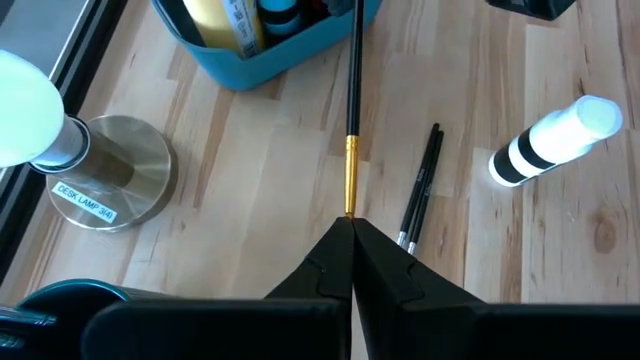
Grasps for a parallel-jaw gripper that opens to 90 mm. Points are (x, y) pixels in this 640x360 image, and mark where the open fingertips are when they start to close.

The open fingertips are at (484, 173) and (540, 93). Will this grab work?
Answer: No

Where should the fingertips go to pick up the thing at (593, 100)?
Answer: [[533, 105], [587, 171]]

